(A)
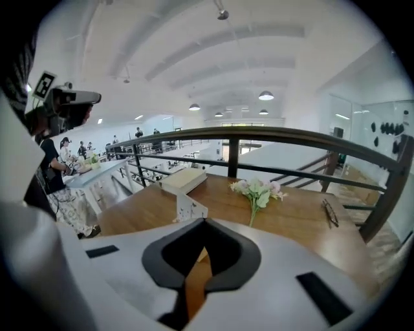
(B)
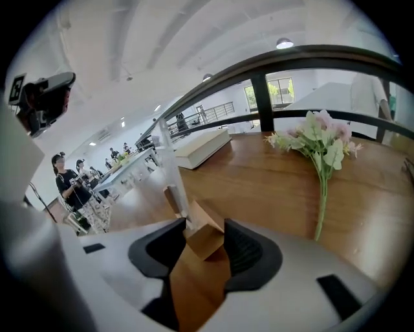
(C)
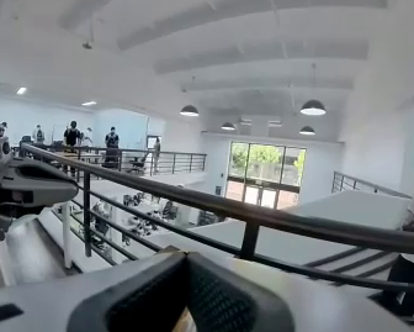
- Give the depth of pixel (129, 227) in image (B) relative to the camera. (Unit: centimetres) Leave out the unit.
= 18.5
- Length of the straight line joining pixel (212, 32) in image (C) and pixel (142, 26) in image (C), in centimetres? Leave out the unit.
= 152.5
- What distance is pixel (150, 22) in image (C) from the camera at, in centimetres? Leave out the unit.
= 314.5
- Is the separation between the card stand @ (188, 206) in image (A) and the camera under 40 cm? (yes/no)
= yes
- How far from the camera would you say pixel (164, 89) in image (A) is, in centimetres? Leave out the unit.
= 382.6
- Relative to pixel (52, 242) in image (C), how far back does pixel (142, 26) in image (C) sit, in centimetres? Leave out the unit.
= 159.4
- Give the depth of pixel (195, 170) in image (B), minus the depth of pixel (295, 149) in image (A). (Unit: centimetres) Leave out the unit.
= -114.5
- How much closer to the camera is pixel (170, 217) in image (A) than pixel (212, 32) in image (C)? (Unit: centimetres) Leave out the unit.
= 308.3
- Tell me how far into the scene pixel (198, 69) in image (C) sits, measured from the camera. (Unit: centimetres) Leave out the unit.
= 486.3
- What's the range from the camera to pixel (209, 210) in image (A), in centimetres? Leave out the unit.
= 33.0
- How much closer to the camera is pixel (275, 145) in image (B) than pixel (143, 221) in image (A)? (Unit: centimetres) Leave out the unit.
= 7.4
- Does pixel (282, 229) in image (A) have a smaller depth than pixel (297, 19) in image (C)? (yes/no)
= yes
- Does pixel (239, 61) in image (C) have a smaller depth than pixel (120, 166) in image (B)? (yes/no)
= no
